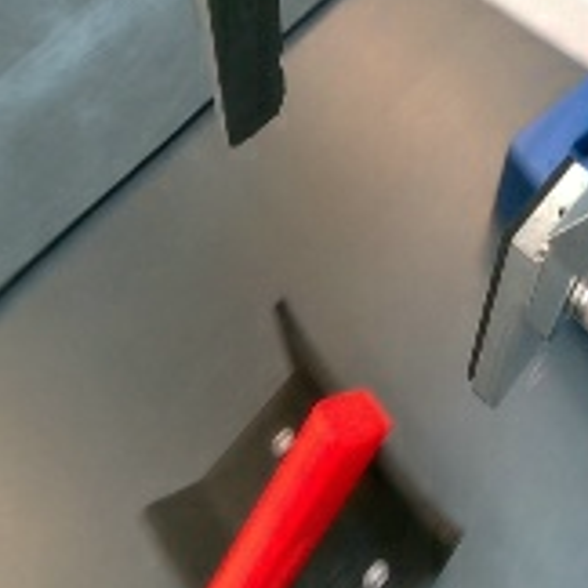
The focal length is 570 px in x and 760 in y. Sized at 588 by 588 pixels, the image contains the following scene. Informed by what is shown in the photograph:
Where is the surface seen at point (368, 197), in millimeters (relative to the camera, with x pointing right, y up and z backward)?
(51, 49, -384)

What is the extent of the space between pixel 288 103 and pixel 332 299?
0.126 m

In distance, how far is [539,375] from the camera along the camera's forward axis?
32.6cm

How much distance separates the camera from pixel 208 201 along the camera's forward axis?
0.400 meters

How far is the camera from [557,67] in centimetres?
40.4

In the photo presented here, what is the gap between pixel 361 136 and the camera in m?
0.404

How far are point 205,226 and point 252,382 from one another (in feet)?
0.308

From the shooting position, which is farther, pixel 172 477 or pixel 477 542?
pixel 172 477

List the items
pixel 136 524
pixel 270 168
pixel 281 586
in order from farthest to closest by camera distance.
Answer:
1. pixel 270 168
2. pixel 136 524
3. pixel 281 586

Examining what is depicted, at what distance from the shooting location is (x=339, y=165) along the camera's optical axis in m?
0.397

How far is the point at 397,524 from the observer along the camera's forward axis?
0.300 metres

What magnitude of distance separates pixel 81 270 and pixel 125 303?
3.9cm

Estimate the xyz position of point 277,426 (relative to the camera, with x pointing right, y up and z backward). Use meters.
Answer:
(-0.009, -0.058, -0.329)

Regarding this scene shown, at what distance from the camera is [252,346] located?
357mm

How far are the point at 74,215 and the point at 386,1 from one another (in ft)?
0.858

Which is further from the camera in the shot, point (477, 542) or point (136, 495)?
point (136, 495)

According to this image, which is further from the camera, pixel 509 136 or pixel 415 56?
pixel 415 56

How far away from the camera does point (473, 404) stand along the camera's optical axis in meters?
0.325

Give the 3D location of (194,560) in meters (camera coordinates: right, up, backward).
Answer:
(-0.050, -0.101, -0.285)

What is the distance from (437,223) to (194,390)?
17.6 centimetres

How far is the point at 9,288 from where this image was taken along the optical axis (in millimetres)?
396

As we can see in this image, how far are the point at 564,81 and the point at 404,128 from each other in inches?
4.66

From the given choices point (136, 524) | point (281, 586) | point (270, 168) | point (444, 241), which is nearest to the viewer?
point (281, 586)
